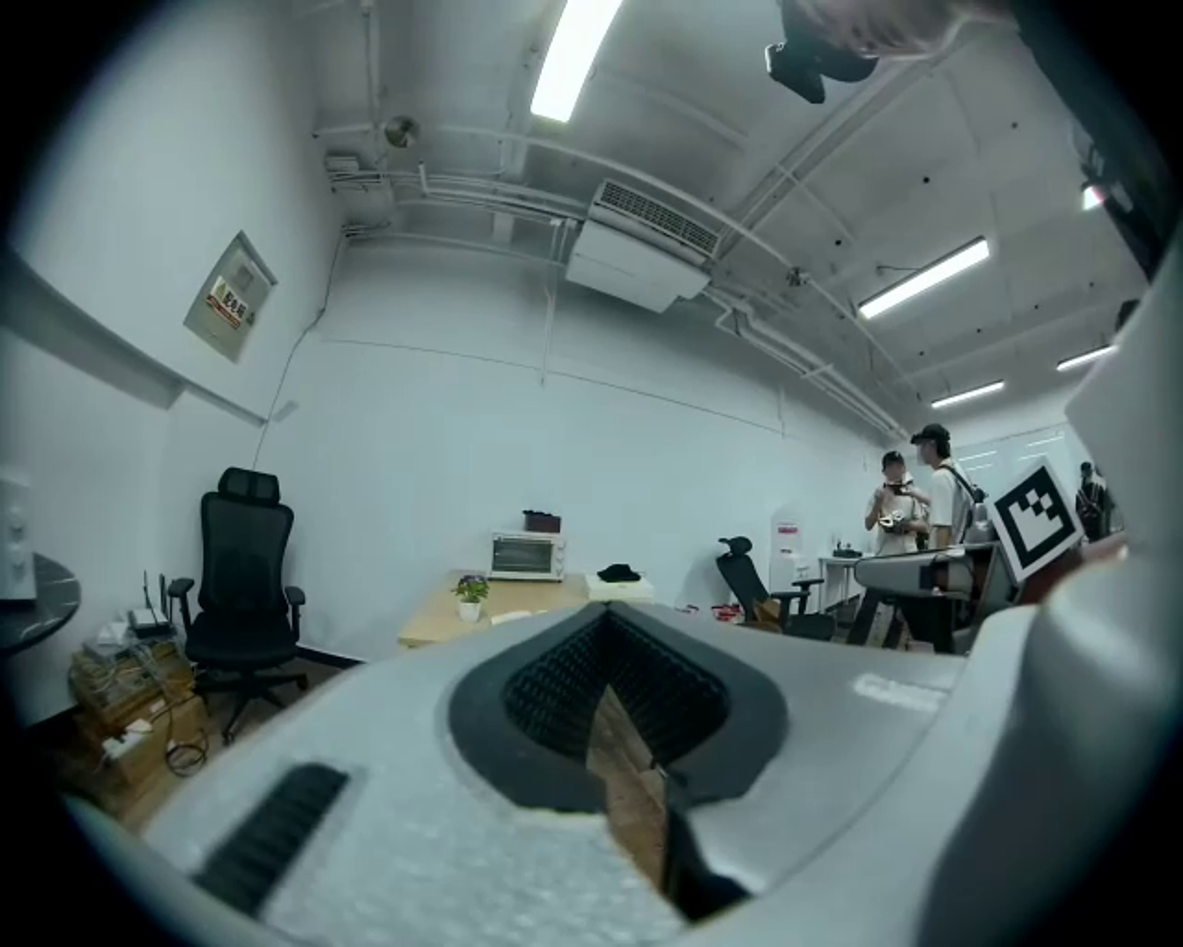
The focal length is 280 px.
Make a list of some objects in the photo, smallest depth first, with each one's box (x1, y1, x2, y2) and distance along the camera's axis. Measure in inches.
1. green potted plant: [453, 575, 488, 623], 31.6 in
2. white toaster oven: [488, 531, 566, 581], 55.7 in
3. white air conditioner: [566, 179, 717, 313], 60.5 in
4. black office chair: [715, 536, 834, 640], 73.6 in

